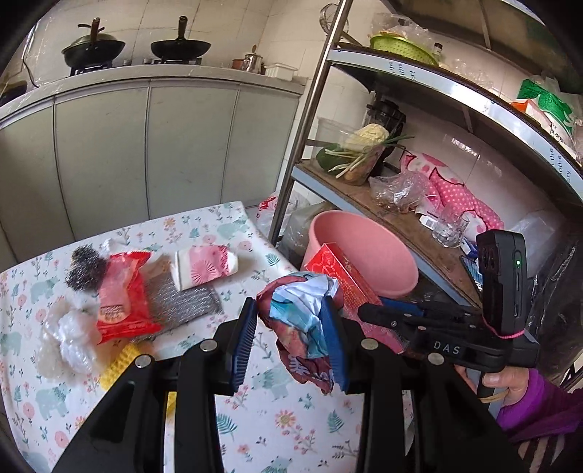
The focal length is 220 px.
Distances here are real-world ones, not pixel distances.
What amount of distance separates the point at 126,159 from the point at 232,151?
0.51 m

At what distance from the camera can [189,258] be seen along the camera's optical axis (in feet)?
0.86

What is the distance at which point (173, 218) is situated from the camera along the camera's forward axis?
1.139ft

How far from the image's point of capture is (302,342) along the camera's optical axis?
112mm

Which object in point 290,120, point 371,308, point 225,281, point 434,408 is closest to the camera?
point 434,408

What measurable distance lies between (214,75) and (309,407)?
3.430 feet

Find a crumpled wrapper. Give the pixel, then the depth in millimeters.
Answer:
(302,320), 114 millimeters

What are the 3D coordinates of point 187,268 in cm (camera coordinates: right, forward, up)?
(-12.7, 25.6, -2.6)

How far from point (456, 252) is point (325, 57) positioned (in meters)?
0.66

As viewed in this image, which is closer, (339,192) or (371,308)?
(371,308)

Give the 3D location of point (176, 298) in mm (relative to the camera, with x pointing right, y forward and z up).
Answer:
(-139, 246, -62)

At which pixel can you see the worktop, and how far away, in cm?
(254, 418), 17.1 cm

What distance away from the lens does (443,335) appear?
120mm

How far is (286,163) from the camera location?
1.25 metres

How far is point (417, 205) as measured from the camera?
58.7 centimetres

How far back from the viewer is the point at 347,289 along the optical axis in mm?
216

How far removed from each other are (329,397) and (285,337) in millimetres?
155

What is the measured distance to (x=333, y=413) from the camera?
0.618ft

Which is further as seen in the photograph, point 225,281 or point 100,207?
point 100,207
